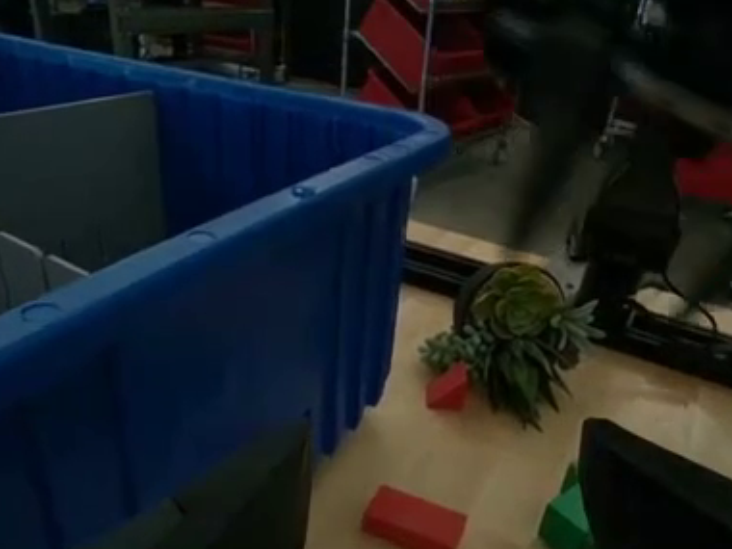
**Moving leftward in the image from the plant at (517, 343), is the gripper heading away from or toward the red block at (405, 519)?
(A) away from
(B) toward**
B

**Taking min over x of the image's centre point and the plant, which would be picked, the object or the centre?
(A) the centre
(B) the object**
A

